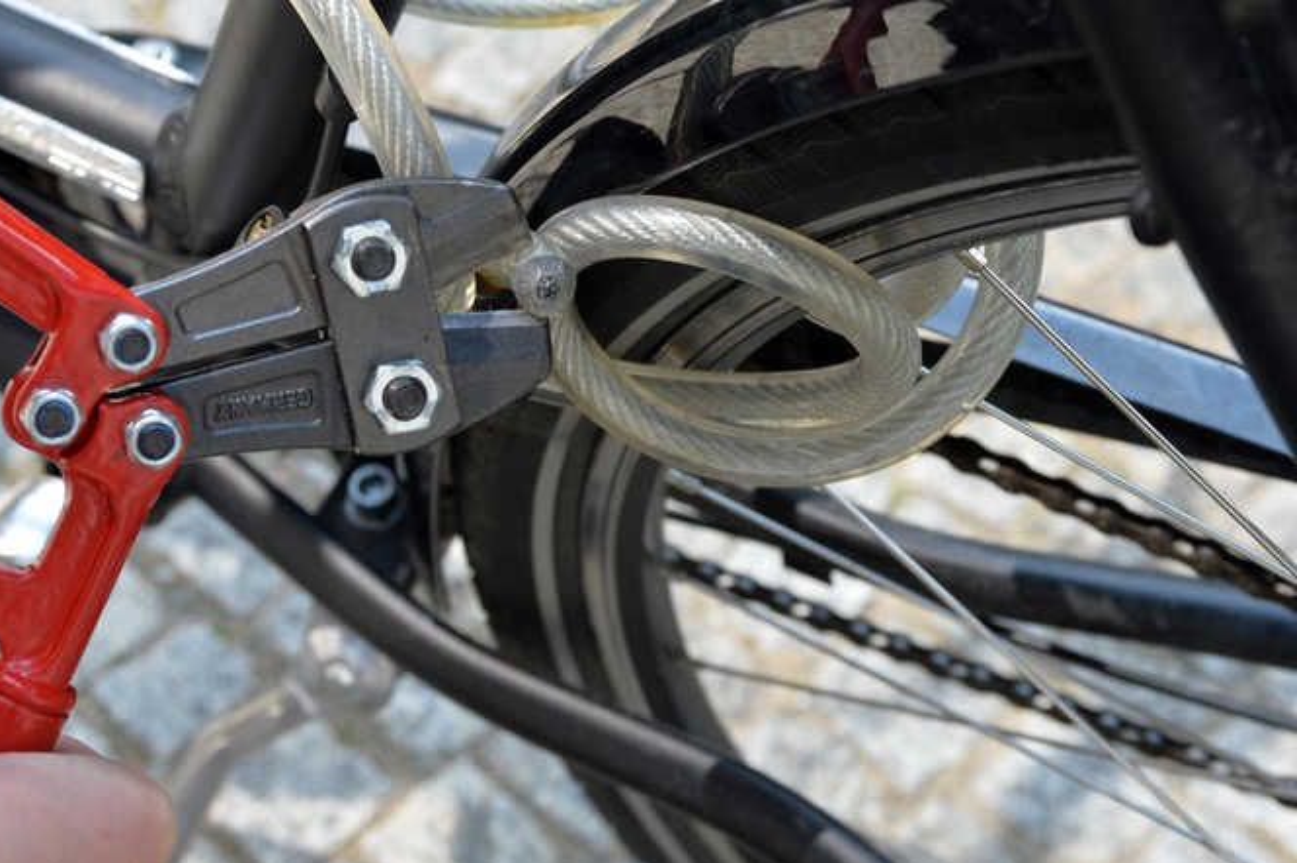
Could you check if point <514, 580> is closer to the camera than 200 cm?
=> yes
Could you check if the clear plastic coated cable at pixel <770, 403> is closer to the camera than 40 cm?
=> no
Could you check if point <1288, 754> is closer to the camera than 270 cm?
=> yes
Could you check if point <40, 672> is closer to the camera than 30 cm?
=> no
